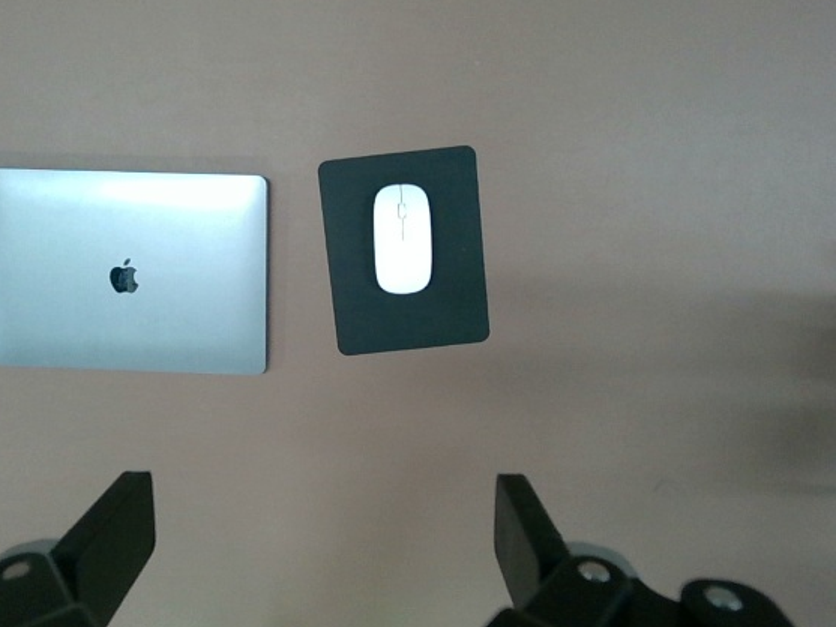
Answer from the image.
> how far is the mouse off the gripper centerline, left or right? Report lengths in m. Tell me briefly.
Close to 0.051 m to the right.
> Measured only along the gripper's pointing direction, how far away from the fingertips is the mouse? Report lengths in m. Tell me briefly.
The mouse: 0.436 m.
